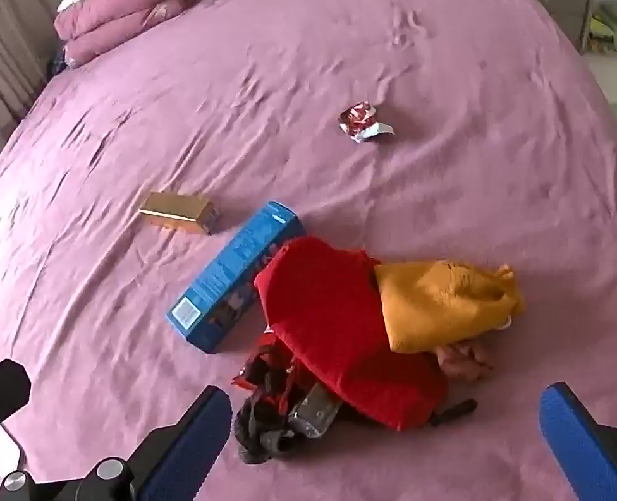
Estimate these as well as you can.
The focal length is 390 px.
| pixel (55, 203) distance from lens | 0.725m |
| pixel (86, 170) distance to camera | 0.741m |
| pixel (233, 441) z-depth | 0.347m |
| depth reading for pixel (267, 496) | 0.308m |
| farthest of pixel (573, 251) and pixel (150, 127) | Pixel (150, 127) |
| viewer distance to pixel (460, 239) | 0.390m |
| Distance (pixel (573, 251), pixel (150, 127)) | 0.768m |
